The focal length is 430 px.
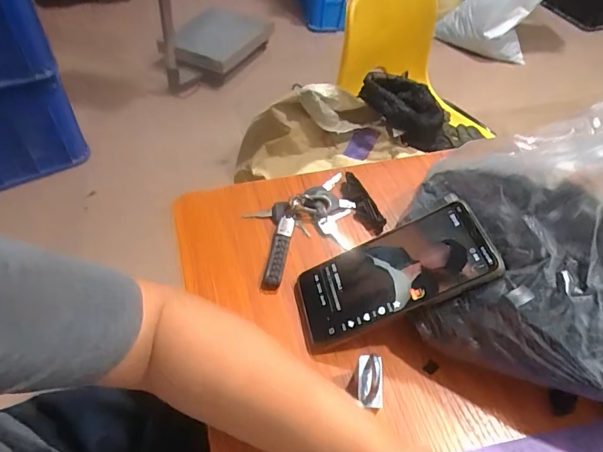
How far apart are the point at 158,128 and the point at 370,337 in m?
1.319

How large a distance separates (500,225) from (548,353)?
108 millimetres

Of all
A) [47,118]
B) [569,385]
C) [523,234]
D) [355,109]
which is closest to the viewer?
[569,385]

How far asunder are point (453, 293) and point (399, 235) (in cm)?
7.2

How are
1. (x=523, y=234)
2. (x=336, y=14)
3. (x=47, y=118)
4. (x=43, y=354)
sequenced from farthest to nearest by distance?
(x=336, y=14)
(x=47, y=118)
(x=523, y=234)
(x=43, y=354)

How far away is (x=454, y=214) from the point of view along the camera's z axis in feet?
1.219

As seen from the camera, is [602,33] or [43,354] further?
[602,33]

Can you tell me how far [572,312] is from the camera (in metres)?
0.311

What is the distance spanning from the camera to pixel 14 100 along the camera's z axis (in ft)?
3.591

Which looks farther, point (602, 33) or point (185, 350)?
point (602, 33)

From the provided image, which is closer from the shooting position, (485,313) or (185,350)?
(185,350)

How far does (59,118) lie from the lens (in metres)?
1.228

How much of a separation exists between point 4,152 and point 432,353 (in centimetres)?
122.2

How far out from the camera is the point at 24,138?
116.2cm

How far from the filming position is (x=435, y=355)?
1.193 ft

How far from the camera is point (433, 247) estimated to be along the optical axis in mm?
365

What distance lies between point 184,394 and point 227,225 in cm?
20.5

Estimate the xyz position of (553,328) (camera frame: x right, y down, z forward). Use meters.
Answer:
(0.182, 0.074, 0.312)

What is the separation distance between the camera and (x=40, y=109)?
1149 mm

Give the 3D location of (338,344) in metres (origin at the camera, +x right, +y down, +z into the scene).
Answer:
(0.031, 0.101, 0.367)

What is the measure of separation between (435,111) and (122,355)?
0.899m

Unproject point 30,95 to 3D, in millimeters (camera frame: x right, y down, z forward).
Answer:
(-698, -336, 1113)

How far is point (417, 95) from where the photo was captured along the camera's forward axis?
3.225ft
